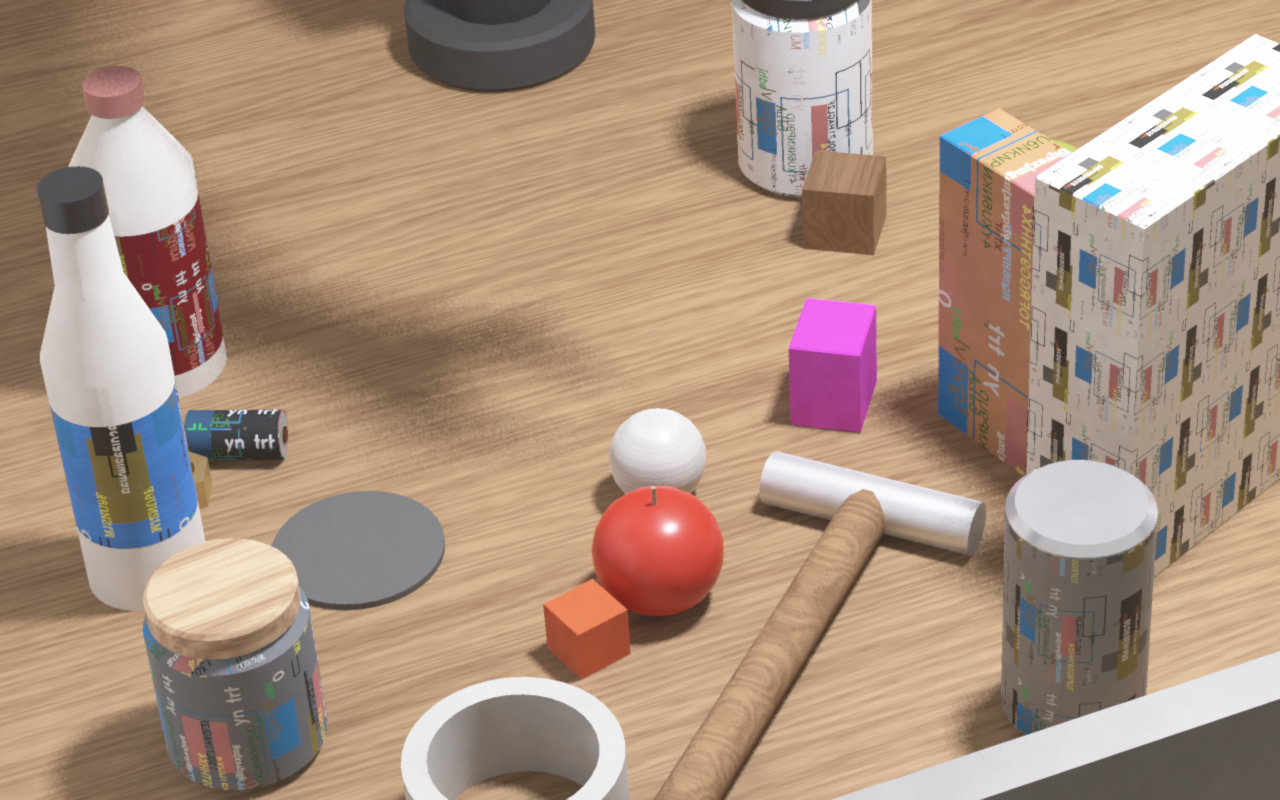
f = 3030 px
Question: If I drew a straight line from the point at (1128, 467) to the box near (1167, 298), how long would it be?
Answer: Approximately 0.09 m

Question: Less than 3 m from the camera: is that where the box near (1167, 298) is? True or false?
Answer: True

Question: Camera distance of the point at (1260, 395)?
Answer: Approximately 1.46 m

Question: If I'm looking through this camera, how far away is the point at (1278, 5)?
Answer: Approximately 1.88 m

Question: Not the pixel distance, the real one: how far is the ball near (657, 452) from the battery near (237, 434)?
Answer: Approximately 0.23 m

